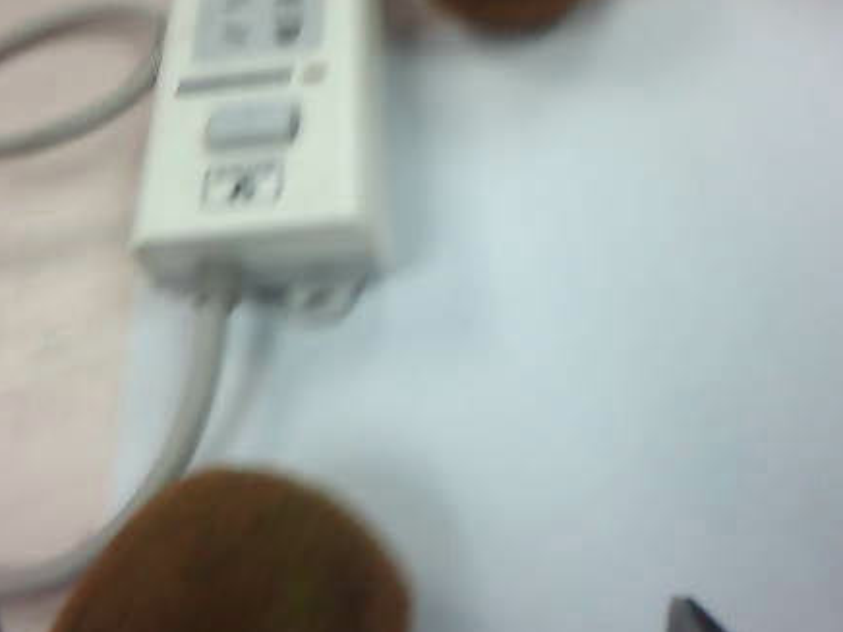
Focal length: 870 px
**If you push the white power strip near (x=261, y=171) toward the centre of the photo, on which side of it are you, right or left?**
Left

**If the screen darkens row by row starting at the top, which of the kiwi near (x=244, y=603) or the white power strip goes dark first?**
The white power strip

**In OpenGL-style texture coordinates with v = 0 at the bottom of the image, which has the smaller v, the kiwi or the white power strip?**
The kiwi

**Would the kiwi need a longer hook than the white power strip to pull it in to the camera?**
No

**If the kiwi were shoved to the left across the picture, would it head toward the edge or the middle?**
The edge

